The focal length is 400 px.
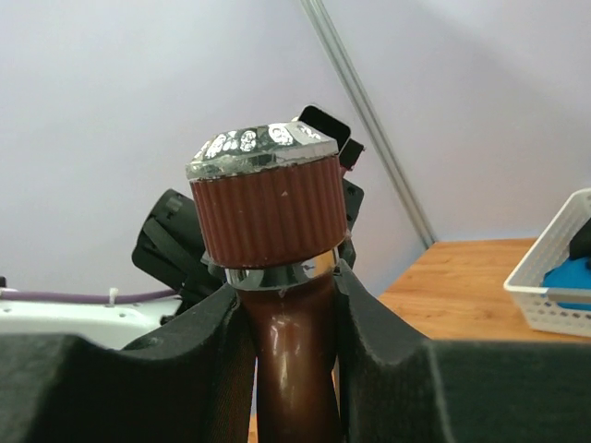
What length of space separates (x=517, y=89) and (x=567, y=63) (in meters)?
0.087

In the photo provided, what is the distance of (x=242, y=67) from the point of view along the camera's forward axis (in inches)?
32.71

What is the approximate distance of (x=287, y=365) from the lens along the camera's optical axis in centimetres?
10.3

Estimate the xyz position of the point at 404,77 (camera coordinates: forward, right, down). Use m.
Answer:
(0.839, 0.234, -0.311)

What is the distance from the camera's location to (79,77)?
27.03 inches

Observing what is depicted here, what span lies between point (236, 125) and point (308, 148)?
2.450ft

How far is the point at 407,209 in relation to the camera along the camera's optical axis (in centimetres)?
100.6

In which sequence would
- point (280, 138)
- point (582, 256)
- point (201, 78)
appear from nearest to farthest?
point (280, 138)
point (582, 256)
point (201, 78)

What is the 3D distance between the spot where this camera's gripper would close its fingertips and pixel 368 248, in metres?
0.810

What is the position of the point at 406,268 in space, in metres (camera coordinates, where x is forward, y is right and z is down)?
(0.983, 0.280, 0.117)

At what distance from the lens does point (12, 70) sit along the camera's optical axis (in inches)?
25.33

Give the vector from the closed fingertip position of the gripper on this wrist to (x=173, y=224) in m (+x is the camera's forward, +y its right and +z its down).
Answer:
(0.172, -0.098, -0.016)

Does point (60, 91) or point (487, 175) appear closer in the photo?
point (60, 91)

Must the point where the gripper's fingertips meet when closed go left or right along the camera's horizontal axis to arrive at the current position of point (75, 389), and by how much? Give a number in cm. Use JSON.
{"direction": "left", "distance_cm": 2.1}

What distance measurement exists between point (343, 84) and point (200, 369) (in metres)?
0.965

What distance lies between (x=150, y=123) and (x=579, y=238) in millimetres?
747

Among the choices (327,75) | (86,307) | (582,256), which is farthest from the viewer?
(327,75)

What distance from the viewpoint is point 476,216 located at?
87.8 centimetres

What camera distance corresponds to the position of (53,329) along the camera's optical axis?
1.094ft

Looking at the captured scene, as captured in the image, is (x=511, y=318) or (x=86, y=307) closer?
(x=86, y=307)

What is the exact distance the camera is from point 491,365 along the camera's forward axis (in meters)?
0.033

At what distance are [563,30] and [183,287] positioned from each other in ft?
2.156

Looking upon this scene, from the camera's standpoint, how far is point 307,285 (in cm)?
10.2

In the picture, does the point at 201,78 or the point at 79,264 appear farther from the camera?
the point at 201,78

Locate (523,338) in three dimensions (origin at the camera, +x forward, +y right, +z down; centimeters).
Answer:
(55.0, 32.6, 16.7)

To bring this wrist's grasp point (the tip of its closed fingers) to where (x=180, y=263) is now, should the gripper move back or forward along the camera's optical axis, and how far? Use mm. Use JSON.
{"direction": "forward", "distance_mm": 176}

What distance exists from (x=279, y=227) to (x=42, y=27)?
775 mm
